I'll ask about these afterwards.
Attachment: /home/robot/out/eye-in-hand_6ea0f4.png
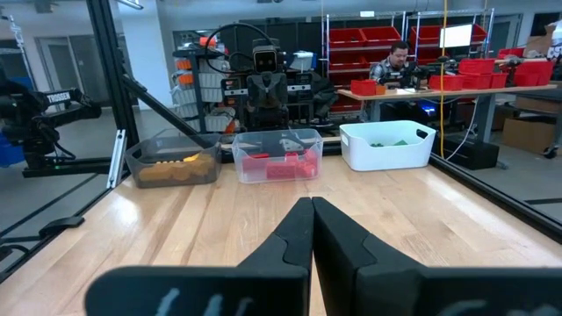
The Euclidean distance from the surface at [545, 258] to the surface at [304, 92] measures forty-four centimetres.
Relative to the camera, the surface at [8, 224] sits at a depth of two hundred seven centimetres.
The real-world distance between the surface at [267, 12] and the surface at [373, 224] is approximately four hundred fifteen centimetres.
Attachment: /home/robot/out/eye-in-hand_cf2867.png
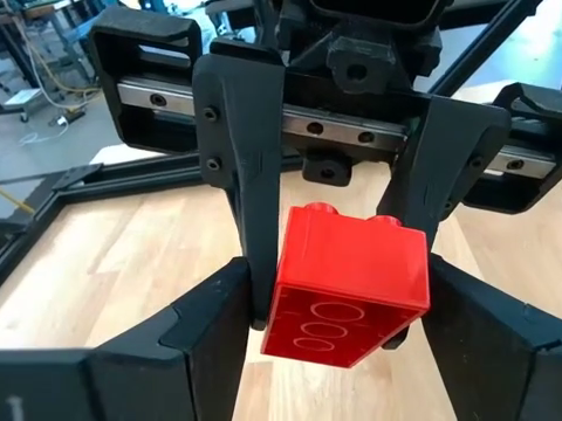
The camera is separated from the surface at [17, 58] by four hundred five centimetres.
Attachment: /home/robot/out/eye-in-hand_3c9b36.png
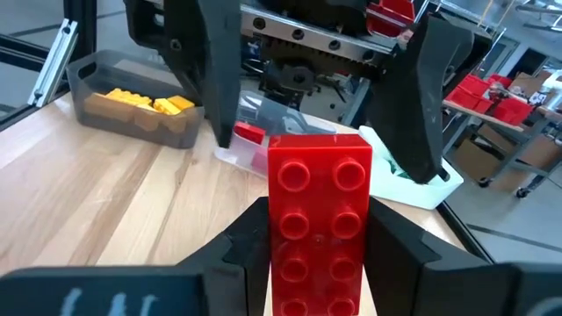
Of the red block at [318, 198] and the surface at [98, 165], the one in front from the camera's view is the red block at [318, 198].
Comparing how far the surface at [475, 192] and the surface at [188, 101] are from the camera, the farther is the surface at [475, 192].
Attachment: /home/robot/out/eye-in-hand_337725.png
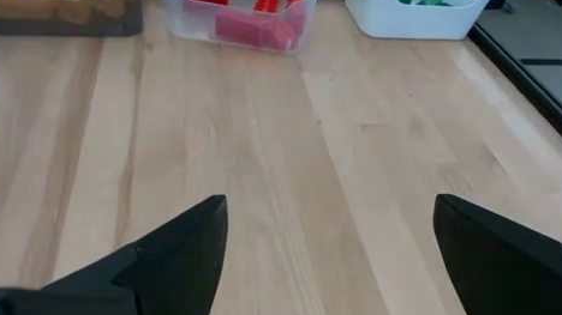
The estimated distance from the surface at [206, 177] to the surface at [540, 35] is two hundred eighty-six centimetres.
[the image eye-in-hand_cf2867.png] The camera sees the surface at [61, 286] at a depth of forty-four centimetres.
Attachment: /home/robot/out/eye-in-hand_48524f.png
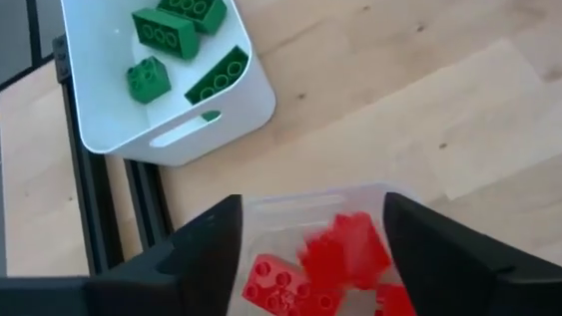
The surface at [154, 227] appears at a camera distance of twenty-eight centimetres.
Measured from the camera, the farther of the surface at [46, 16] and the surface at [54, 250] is the surface at [46, 16].
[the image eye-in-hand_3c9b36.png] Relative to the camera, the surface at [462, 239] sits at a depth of forty-nine centimetres.
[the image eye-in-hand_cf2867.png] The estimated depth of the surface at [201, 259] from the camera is forty-three centimetres.
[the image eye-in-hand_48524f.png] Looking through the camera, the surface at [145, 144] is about twenty-five centimetres away.
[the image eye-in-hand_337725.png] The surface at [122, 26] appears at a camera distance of forty-six centimetres.
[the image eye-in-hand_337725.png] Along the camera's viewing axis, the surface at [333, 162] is thirty-seven centimetres out.
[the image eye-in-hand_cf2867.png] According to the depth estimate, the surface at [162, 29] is thirteen centimetres from the camera.
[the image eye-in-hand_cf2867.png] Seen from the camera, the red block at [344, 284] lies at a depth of nine centimetres.
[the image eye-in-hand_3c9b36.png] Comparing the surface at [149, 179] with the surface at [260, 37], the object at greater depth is the surface at [149, 179].
